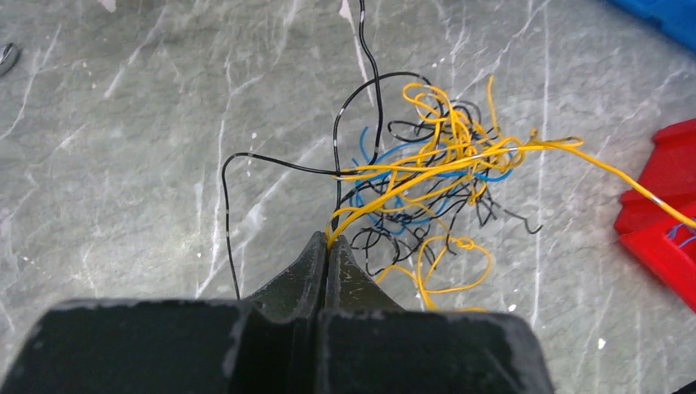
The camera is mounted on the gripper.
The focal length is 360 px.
**Can you tell me which is farther away, pixel (141, 27) or pixel (553, 302)?**
pixel (553, 302)

**Find out if pixel (461, 255) is farther than 50 centimeters from the camera
Reply YES or NO.**
NO.

**Find which of pixel (282, 240) and pixel (628, 290) lies farther from the camera.**
pixel (628, 290)

**Camera distance of pixel (219, 71) (cm)?**
26.6

**If I'm looking through this camera, how far away is pixel (564, 49) (cm)?**
36.5

